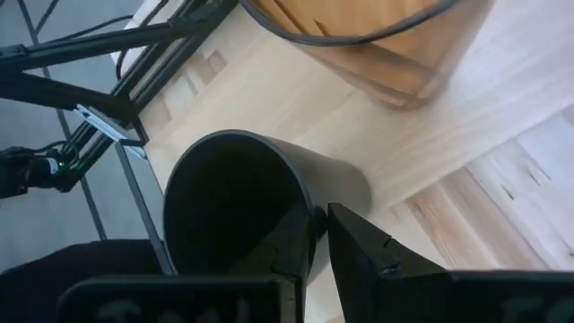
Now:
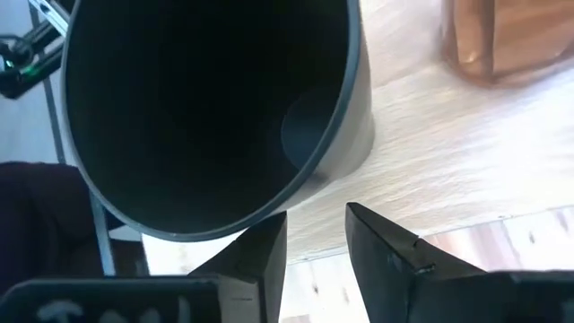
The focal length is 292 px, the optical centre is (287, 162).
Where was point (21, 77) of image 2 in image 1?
[71, 172]
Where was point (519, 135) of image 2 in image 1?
[435, 118]
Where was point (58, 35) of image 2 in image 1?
[95, 132]
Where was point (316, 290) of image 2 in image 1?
hidden
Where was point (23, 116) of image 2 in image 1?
[66, 209]
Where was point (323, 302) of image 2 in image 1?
hidden
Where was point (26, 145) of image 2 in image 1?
[72, 235]
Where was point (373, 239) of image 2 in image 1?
on the gripper
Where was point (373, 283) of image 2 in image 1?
on the gripper
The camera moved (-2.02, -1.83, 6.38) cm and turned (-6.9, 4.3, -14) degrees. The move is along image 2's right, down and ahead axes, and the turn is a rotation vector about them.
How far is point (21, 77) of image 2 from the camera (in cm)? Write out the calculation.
Same point in image 1: (71, 172)
Lens distortion: small
With the camera's turn undone = (71, 172) rotated by (6.9, -4.3, 14) degrees = (40, 77)
Disparity in x = 40 - 21 = 19 px
Pixels from centre = 40 - 287 = -247 px
Depth = (focal length * move right - pixels from centre * move ahead) / disparity = (292 * (-2.02) - (-247) * 6.38) / 19 = (-589.84 - (-1575.86)) / 19 = 986.02 / 19 = 51.9 cm
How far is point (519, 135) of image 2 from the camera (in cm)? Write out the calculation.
Same point in image 1: (435, 118)
Lens distortion: small
With the camera's turn undone = (435, 118) rotated by (6.9, -4.3, 14) degrees = (421, 118)
Disparity in x = 421 - 519 = -98 px
Pixels from centre = 421 - 287 = 134 px
Depth = (focal length * move right - pixels from centre * move ahead) / disparity = (292 * (-2.02) - 134 * 6.38) / (-98) = (-589.84 - 854.92) / (-98) = -1444.76 / (-98) = 14.7 cm
